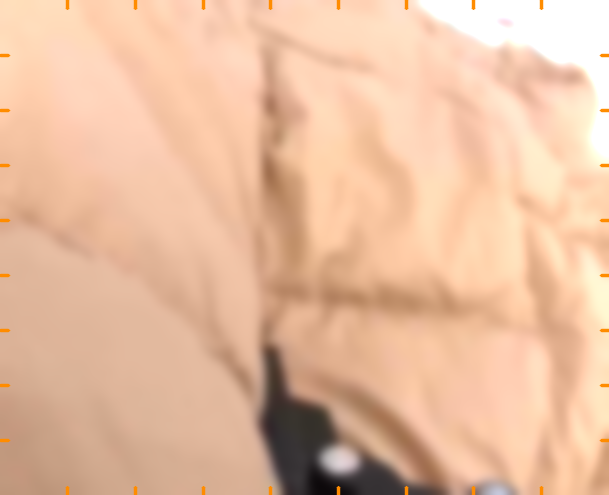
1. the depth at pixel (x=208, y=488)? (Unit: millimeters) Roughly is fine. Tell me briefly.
Somewhere near 64 mm.
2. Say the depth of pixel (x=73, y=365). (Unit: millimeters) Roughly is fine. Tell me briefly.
I'd say 61 mm.
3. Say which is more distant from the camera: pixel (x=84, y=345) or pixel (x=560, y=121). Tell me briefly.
Pixel (x=560, y=121), it's more distant.
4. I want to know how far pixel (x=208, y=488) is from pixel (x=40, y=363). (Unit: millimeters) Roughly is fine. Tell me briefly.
Best guess: 29 mm.
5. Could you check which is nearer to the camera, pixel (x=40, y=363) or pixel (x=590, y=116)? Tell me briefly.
Pixel (x=40, y=363), it seems.
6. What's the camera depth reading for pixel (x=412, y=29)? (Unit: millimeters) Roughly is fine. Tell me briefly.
Its depth is about 256 mm.
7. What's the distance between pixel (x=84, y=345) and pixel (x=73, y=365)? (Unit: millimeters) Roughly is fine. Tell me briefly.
Around 4 mm, point to point.
